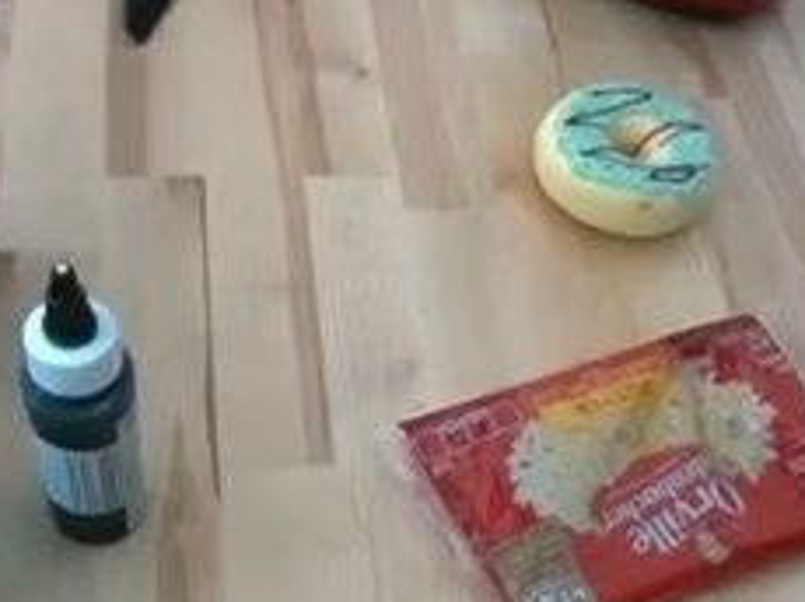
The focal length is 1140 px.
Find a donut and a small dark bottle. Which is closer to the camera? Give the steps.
Donut: pixel (621, 141), depth: about 50.2 cm
Small dark bottle: pixel (78, 372), depth: about 32.2 cm
Comparison: 32.2 < 50.2
Answer: small dark bottle
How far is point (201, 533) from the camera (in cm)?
40.2
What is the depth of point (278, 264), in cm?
47.8
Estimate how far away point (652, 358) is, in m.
0.446
